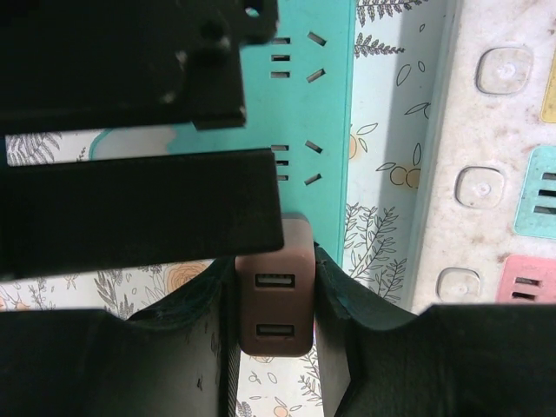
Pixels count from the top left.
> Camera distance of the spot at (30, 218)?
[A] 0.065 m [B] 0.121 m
[A] 0.065 m
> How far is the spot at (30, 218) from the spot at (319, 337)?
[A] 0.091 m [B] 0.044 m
[A] 0.091 m
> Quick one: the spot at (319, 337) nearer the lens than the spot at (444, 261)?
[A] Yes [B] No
[A] Yes
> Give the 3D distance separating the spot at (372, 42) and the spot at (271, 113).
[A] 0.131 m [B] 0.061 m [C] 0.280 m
[B] 0.061 m
